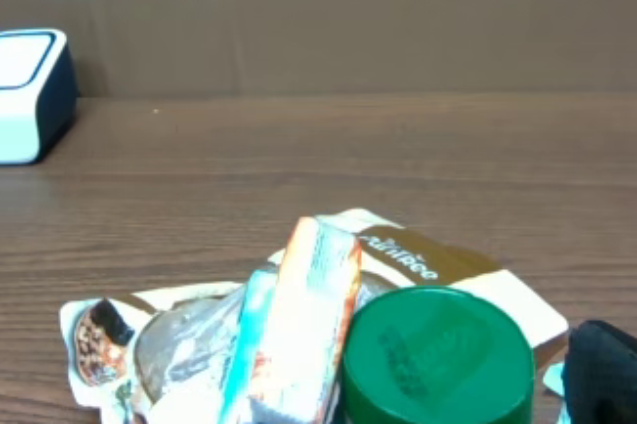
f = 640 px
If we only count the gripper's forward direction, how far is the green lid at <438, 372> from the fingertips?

About 8.5 centimeters along the axis.

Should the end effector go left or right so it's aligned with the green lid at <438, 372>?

Right, no doubt.

